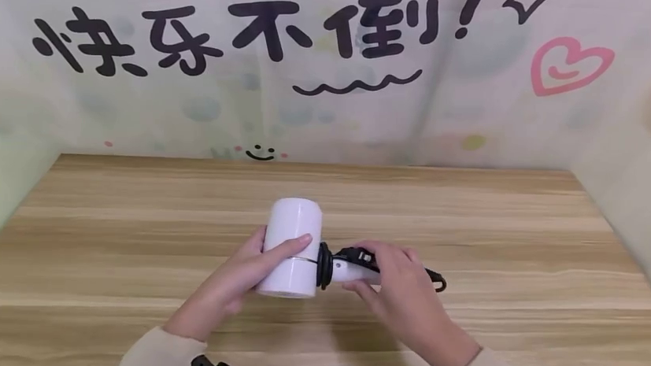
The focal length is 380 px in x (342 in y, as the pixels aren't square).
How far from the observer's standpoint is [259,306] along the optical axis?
54.5 cm

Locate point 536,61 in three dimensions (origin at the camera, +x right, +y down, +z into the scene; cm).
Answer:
(33.5, -21.3, 57.2)

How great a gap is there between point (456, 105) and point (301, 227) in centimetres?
37.6

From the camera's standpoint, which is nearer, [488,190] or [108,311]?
[108,311]

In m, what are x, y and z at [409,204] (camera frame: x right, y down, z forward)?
(0.150, 0.040, 0.676)

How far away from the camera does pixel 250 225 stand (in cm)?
64.9

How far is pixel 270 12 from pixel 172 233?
0.41 metres

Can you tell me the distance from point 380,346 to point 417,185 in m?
0.33

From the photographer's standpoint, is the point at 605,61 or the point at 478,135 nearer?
the point at 605,61

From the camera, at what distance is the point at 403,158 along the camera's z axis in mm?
742

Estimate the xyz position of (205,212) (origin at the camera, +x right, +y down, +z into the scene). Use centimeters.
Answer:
(-20.1, 5.2, 64.4)

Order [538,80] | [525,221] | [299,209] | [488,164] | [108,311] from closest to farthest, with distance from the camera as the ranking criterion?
[299,209] → [108,311] → [538,80] → [525,221] → [488,164]

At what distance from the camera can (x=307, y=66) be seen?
1.781 feet

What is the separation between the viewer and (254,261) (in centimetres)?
40.4

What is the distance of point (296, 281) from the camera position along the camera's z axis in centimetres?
43.4

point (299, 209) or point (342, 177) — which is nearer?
point (299, 209)

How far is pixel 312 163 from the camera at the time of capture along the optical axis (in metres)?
0.73

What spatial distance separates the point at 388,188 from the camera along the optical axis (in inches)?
27.46

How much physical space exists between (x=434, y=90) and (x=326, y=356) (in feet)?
1.46

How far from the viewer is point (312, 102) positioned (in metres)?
0.60

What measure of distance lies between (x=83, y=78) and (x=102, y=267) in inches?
12.29

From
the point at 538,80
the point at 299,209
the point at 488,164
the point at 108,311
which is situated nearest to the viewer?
the point at 299,209

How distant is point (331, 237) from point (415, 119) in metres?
0.26
